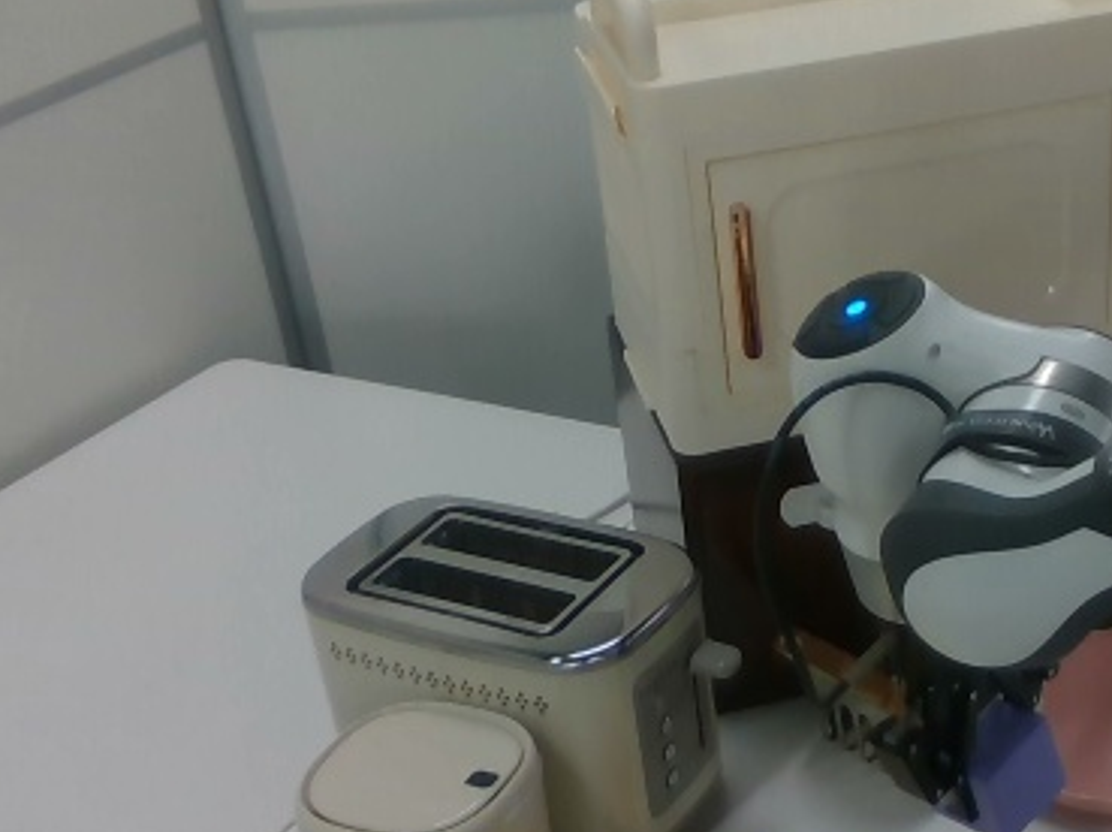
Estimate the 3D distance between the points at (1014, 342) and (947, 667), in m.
0.208
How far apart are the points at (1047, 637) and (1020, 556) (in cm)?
4.5
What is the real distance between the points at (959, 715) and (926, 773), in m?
0.037
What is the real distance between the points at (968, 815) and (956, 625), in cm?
30.2
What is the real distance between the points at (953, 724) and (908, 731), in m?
0.033
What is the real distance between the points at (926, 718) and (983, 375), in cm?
24.0
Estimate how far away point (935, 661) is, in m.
0.989
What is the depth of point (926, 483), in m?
0.829
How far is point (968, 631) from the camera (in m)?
0.806
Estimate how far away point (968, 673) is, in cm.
99.5
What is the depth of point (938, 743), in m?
1.052
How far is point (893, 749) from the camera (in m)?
1.015
